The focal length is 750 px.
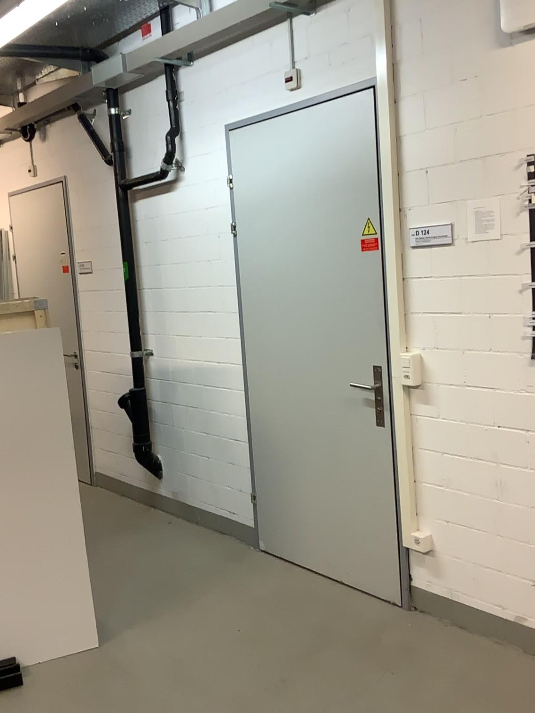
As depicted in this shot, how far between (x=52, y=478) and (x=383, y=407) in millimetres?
1480

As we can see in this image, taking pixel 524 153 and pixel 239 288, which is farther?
pixel 239 288

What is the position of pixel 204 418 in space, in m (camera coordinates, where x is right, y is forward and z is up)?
(-0.38, 4.53, -0.37)

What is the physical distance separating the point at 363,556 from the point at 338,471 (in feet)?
1.34

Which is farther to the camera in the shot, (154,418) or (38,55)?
(154,418)

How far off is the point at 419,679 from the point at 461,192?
6.08 ft

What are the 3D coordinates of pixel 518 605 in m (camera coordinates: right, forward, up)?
(0.99, 2.98, -0.98)

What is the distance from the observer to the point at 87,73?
4554mm

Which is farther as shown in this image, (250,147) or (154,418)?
(154,418)

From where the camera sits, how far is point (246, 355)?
162 inches

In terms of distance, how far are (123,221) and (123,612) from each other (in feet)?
8.23

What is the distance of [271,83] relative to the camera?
3651 millimetres

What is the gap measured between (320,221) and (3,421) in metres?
1.68

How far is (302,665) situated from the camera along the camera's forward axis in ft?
9.80

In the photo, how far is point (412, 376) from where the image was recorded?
3219 mm

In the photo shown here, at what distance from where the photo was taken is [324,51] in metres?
3.35

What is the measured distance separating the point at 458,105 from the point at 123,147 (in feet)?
8.59

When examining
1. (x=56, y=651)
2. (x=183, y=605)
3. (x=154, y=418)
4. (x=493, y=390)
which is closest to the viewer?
(x=493, y=390)

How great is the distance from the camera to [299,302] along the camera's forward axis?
370 centimetres

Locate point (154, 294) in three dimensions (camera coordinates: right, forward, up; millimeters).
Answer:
(-713, 4737, 389)

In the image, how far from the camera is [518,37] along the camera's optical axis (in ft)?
8.56

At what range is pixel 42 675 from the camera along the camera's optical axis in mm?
3055

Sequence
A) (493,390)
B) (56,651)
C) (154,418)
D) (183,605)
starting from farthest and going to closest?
(154,418) > (183,605) > (56,651) > (493,390)
